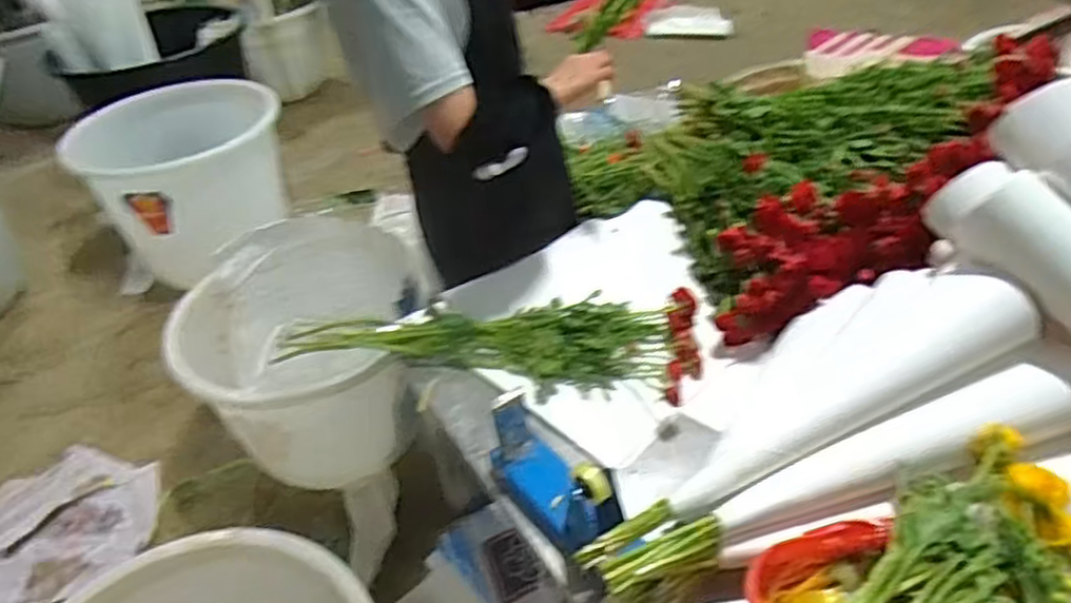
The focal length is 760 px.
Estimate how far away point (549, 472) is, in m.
0.782
